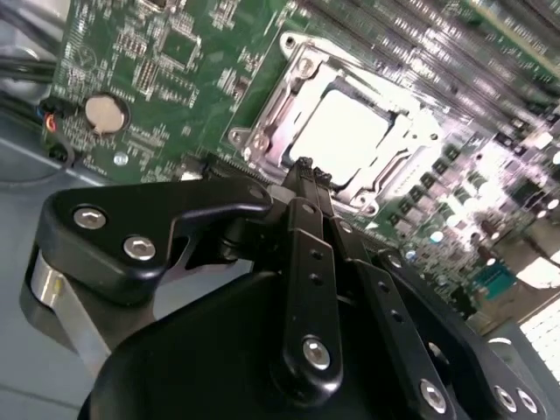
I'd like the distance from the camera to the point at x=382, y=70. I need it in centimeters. 17.2 centimeters
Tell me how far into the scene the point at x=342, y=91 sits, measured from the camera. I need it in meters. 0.174 meters
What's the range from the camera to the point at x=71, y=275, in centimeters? 7.0 centimeters
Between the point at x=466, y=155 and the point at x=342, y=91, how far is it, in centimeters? 8.2 centimeters
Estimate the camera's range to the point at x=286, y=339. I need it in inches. 2.5 inches
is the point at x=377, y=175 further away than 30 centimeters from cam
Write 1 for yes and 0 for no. 0
